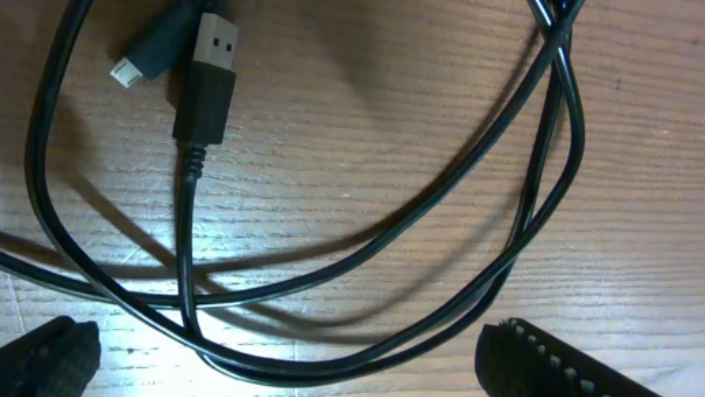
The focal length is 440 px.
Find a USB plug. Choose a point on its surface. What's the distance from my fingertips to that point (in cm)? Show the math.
Where the fingertips would meet: pixel (286, 344), depth ≈ 9.5 cm
USB plug: pixel (203, 104), depth ≈ 11.9 cm
Ahead = object depth - fingertip depth = 11.9 - 9.5 = 2.4 cm
Right of the fingertips ≈ -2.2 cm
Down from the fingertips ≈ -5.6 cm
Total distance = √(ahead² + right² + down²) = √(2.4² + (-2.2)² + (-5.6)²) = 6.5 cm
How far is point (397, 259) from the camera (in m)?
0.17
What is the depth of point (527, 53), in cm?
15.4
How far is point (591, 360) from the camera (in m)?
0.07
